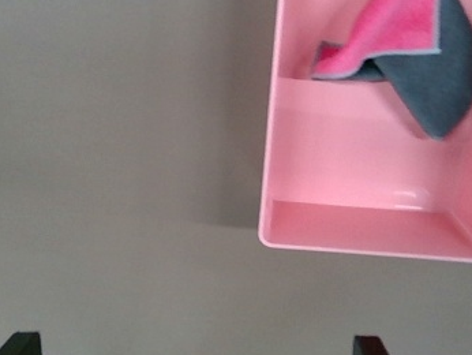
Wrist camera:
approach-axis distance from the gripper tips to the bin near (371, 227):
41 centimeters.
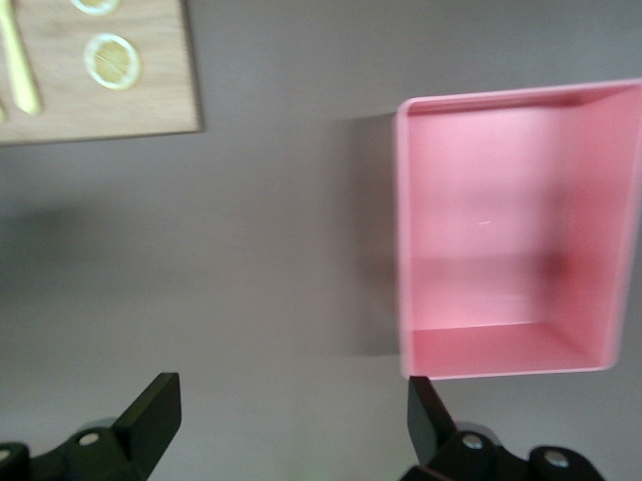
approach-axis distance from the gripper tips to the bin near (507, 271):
36 centimeters.
